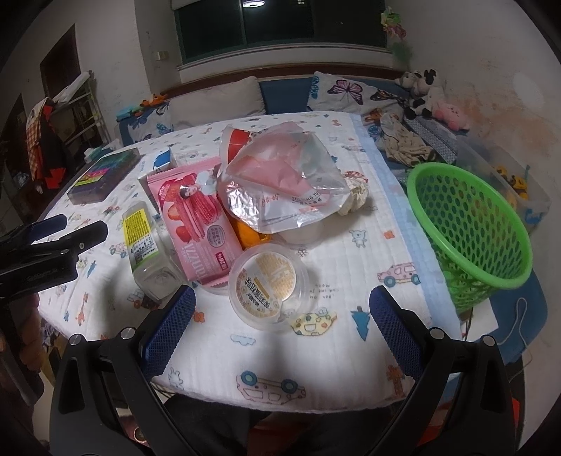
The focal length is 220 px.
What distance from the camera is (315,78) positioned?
3.512 feet

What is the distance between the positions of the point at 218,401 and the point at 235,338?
6.3 centimetres

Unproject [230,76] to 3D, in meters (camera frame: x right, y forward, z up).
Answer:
(-0.396, 1.320, 1.141)

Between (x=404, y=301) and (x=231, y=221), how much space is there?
0.604ft

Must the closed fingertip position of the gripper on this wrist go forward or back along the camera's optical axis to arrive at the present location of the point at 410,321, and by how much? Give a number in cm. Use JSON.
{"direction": "back", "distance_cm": 5.9}

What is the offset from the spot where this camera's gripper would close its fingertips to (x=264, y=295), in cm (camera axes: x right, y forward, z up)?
(-1.6, 4.5, -2.1)

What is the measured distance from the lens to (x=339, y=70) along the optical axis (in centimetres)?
125.5

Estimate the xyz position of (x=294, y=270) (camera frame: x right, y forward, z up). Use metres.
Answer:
(0.010, 0.180, -0.037)

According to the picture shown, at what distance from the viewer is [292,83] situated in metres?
1.122

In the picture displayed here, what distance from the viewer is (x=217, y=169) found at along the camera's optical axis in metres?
0.197

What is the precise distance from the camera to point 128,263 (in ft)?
0.790

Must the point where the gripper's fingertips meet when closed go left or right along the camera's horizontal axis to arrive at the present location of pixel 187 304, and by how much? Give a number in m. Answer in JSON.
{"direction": "left", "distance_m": 0.049}

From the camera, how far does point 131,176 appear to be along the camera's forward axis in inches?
17.76

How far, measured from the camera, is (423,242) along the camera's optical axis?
21.5cm

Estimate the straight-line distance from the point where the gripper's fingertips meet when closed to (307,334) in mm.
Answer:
70

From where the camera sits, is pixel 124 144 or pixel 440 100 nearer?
pixel 440 100

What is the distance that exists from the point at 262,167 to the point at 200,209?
0.223 feet

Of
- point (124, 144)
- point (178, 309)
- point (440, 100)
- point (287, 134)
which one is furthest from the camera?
point (124, 144)

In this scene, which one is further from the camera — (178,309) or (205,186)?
(205,186)

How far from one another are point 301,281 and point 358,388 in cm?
10.6

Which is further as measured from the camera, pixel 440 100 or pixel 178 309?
pixel 440 100

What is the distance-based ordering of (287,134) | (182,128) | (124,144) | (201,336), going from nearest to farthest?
(201,336)
(287,134)
(182,128)
(124,144)

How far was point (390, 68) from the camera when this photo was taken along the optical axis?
4.641 feet

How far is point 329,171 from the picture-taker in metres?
0.212

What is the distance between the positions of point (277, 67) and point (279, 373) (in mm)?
1732

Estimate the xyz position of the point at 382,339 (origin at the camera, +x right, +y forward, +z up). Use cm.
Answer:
(8.6, 15.4, -9.7)

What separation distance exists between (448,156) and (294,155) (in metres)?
0.982
